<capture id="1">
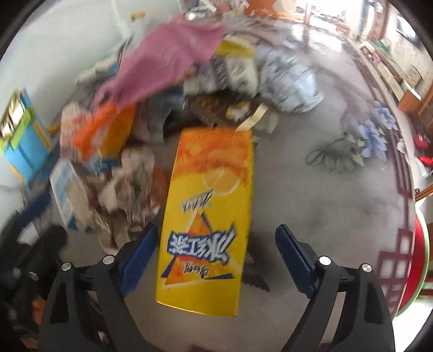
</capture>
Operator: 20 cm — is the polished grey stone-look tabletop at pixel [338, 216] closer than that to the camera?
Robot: yes
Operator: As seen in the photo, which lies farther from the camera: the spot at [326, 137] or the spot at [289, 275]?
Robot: Probably the spot at [326, 137].
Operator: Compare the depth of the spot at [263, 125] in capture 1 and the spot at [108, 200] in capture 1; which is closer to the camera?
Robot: the spot at [108, 200] in capture 1
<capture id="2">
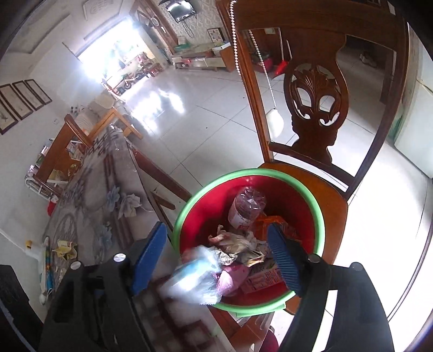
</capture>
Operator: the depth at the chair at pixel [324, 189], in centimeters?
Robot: I'd estimate 44.8 cm.
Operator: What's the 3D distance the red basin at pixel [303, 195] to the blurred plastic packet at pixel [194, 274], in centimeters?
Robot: Best guess: 19.2 cm.
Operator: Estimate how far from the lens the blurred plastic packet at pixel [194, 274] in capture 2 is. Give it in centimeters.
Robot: Close to 18.5 cm.
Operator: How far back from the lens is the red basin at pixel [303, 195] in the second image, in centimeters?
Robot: The camera is 23.2 cm from the red basin at pixel [303, 195] in the second image.
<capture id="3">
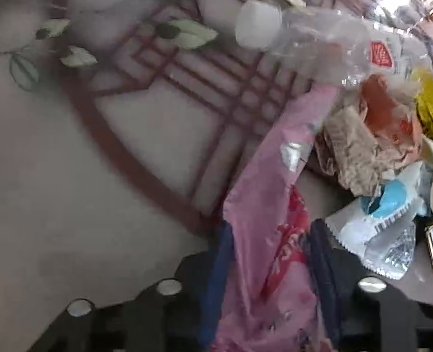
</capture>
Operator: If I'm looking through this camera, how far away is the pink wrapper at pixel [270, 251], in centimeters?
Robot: That's 10.8 cm.
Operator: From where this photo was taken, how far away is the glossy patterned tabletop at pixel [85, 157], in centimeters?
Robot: Around 13.4 cm.
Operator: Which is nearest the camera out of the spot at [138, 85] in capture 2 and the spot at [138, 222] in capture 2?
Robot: The nearer one is the spot at [138, 222] in capture 2.
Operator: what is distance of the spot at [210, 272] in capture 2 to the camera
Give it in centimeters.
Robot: Depth: 19.6 cm.
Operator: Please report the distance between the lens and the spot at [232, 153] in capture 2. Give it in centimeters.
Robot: About 124.8 cm from the camera.
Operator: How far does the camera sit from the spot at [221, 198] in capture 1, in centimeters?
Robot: About 10.6 cm.
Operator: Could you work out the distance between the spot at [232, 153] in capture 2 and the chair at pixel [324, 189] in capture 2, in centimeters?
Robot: roughly 86.6 cm
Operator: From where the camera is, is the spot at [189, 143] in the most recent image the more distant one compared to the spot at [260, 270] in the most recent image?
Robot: yes
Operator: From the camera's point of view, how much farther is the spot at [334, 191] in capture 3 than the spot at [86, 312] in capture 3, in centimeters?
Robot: About 11.5 cm.
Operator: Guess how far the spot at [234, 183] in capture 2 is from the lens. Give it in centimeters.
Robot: About 32.1 cm.
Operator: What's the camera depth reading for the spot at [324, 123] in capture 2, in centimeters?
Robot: The depth is 32.2 cm.
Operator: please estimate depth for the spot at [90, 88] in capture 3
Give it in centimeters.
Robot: 14.5 cm or so.
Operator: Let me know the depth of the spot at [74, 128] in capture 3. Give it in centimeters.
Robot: Maybe 13.5 cm.
